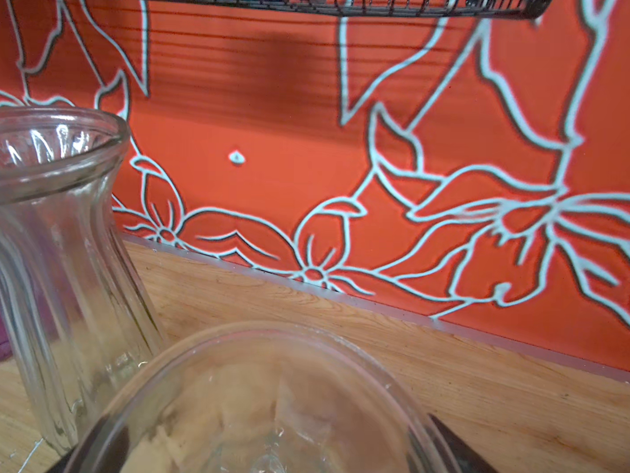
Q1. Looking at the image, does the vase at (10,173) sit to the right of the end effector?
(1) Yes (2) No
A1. 2

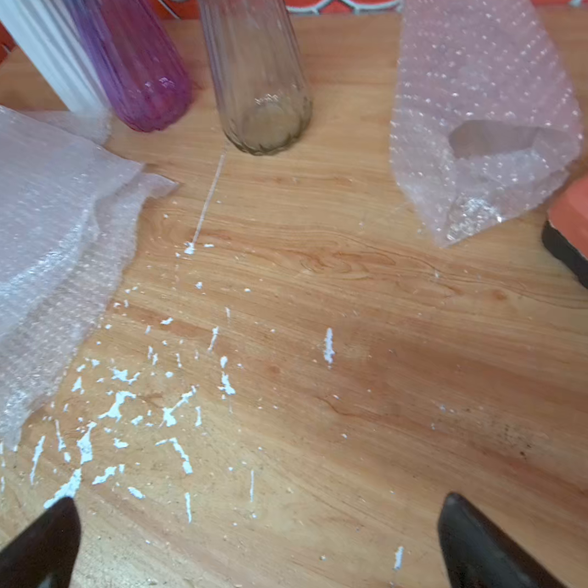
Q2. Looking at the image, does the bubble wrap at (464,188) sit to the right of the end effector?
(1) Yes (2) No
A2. 1

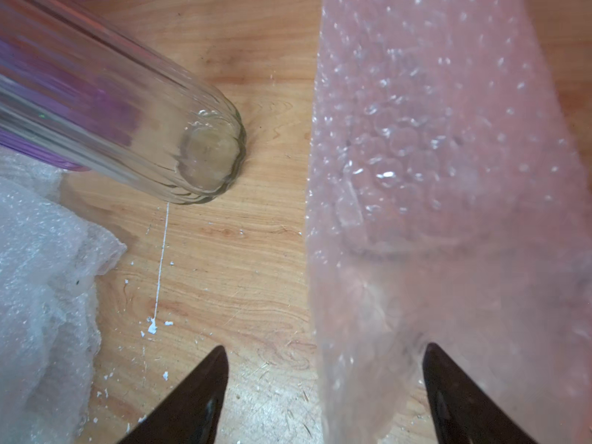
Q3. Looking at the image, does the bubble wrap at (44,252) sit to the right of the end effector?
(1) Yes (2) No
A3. 2

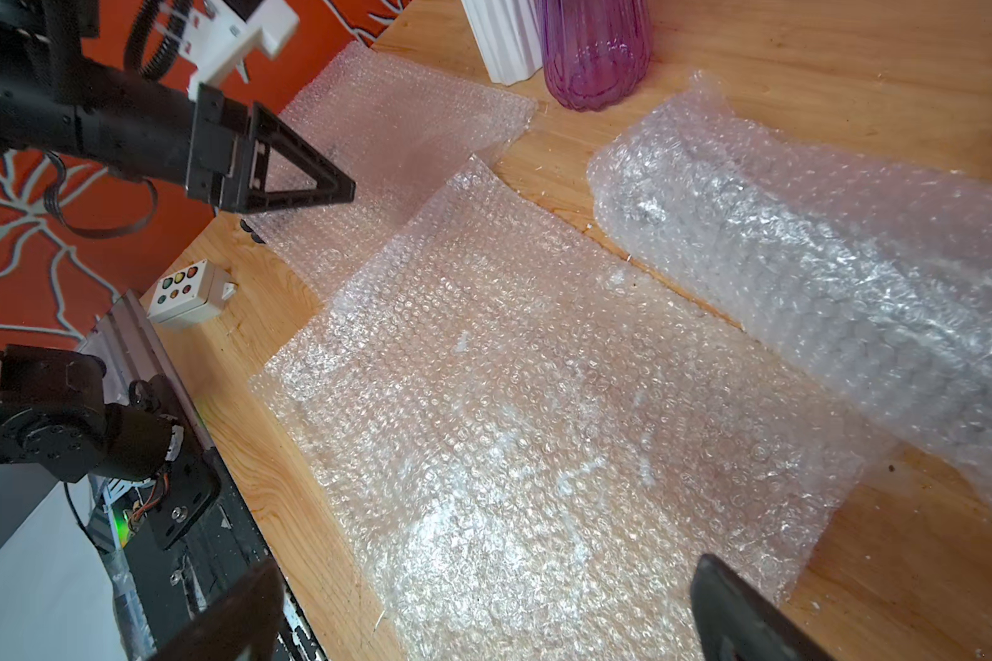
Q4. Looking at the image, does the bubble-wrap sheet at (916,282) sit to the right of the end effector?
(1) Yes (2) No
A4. 1

